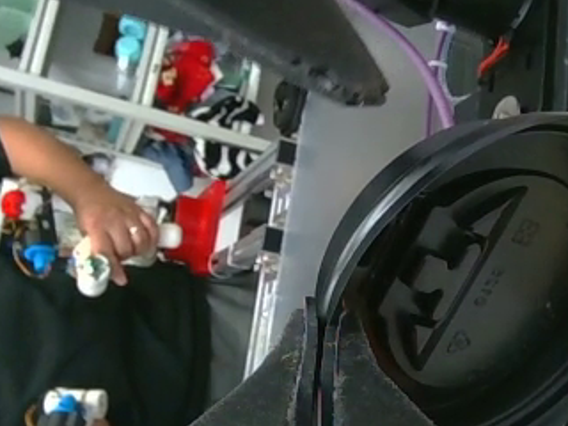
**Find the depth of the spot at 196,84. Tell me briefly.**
It's about 85.5 inches away.

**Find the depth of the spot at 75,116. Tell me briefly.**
It's about 86.6 inches away.

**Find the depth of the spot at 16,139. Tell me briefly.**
It's about 44.4 inches away.

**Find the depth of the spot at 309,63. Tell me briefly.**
It's about 6.3 inches away.

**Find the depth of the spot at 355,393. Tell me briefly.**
It's about 3.7 inches away.

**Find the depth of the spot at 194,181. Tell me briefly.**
It's about 87.3 inches away.

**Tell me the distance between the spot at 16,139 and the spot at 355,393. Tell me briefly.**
That's roughly 44.2 inches.

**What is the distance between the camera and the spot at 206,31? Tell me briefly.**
Roughly 6.4 inches from the viewpoint.

